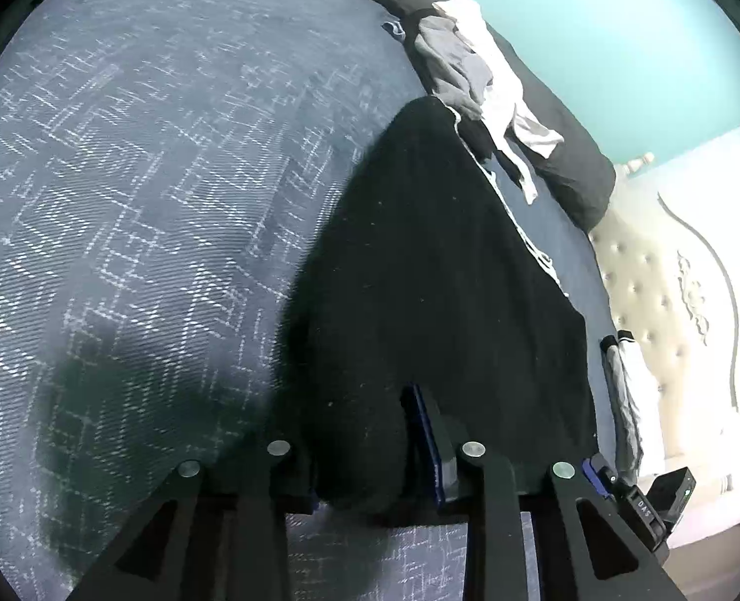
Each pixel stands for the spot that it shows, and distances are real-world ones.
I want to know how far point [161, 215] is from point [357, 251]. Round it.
0.08 m

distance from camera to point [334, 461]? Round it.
0.08 m

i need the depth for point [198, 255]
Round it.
0.09 m

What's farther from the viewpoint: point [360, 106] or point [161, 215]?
point [360, 106]

